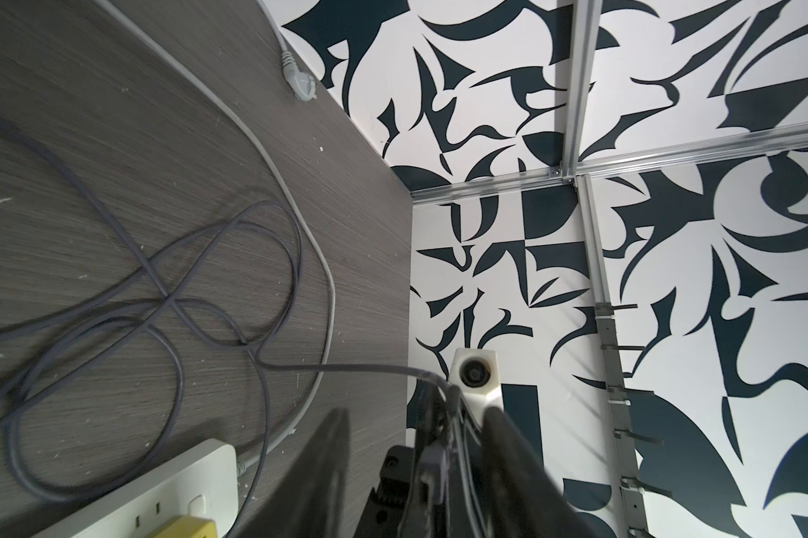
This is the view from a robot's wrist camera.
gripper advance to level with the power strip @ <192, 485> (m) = 0.081
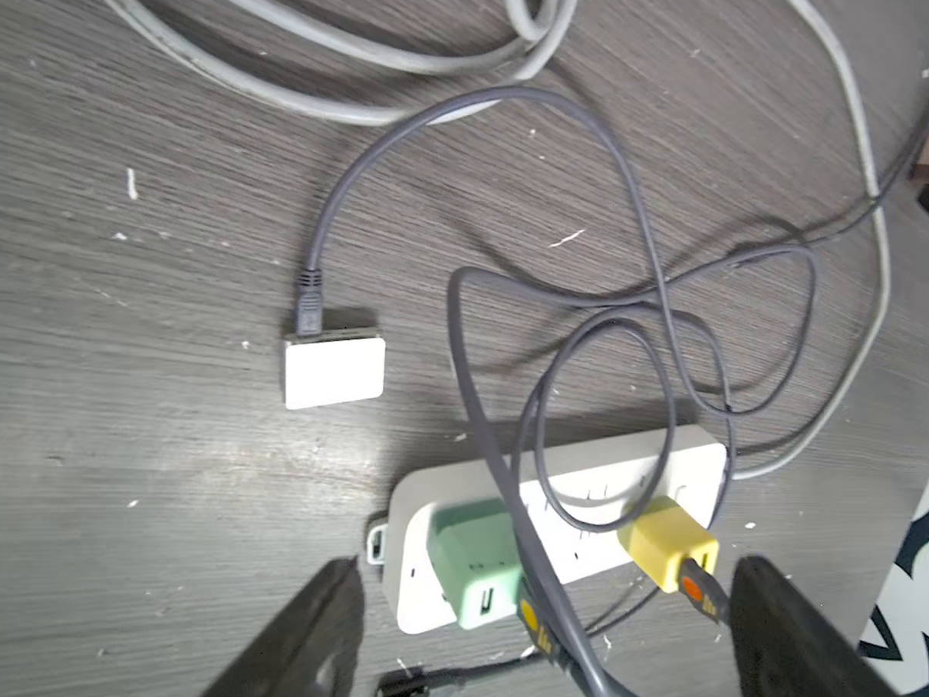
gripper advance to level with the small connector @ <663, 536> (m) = 0.147
